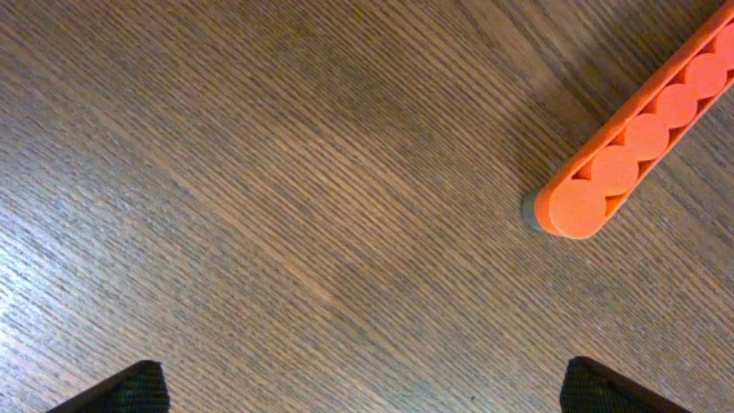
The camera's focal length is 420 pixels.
Getting the TCP in line with the orange bit holder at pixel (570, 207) takes 6.2 cm to the right and 2.4 cm up.
Counting only the direction the gripper points, the orange bit holder is ahead of the jaw tips by 4.6 cm.
